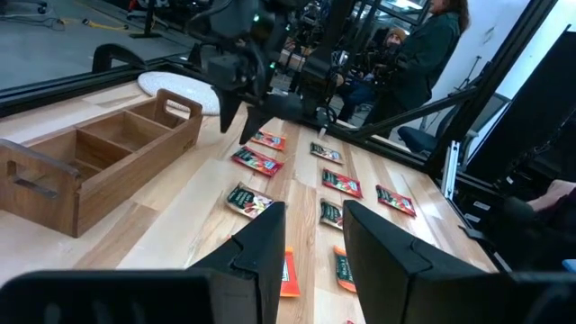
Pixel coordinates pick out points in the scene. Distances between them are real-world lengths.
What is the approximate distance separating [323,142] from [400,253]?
639 mm

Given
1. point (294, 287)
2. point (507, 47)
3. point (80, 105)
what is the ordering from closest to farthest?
point (294, 287) < point (80, 105) < point (507, 47)

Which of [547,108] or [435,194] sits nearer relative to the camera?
[435,194]

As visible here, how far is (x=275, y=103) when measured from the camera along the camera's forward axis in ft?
1.387

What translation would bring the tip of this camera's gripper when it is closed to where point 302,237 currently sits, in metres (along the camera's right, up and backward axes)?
(0.006, -0.069, -0.251)

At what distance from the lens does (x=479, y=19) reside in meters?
3.457

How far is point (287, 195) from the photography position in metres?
0.431

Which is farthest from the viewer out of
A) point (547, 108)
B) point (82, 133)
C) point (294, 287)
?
point (547, 108)

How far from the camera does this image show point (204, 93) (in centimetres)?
66.0

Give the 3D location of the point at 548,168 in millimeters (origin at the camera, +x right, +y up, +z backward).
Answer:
(642, -7, -717)

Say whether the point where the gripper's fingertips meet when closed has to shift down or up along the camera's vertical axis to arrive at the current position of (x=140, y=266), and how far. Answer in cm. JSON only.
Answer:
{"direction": "down", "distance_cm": 6.7}

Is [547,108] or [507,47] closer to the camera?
[507,47]

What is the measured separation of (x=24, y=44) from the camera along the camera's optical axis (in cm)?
221.2

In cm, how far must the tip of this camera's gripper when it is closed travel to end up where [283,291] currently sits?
19.4

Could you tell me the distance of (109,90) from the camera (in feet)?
1.671

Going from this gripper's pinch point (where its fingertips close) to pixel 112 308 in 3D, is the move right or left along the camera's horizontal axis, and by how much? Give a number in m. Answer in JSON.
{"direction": "left", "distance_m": 0.032}

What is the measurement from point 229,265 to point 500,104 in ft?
9.676

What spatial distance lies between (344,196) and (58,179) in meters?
0.384

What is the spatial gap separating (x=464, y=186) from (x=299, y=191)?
0.543 meters

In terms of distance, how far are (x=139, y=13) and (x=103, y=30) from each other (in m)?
0.707

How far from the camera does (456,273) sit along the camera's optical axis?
0.057 metres

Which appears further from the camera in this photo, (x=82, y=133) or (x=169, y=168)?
(x=169, y=168)

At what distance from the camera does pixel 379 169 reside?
26.82 inches

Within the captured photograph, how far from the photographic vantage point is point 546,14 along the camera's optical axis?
2.000ft

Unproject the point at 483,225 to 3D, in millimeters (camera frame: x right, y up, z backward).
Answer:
(536, -165, -800)

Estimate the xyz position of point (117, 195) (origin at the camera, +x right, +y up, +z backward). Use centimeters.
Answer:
(-17.0, -2.9, -28.5)

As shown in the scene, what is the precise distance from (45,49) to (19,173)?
9.075 ft
